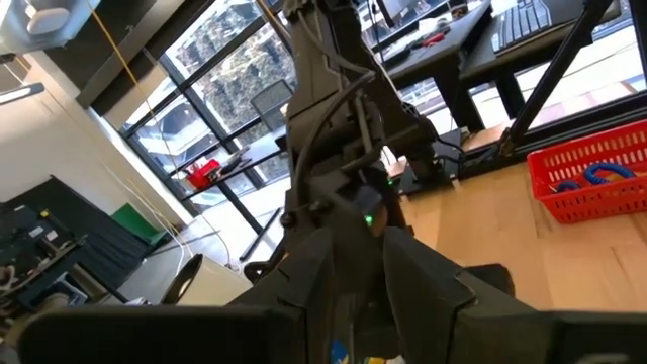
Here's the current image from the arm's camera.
[request] What is the projected distance from the fingertips to the red basket at x=591, y=182 along the approach direction? A rough figure will do.
[reply] 11 in
[request] For the red basket at x=591, y=182, what's the left/right correction for the gripper? A rough figure will do.
[reply] right 12 in
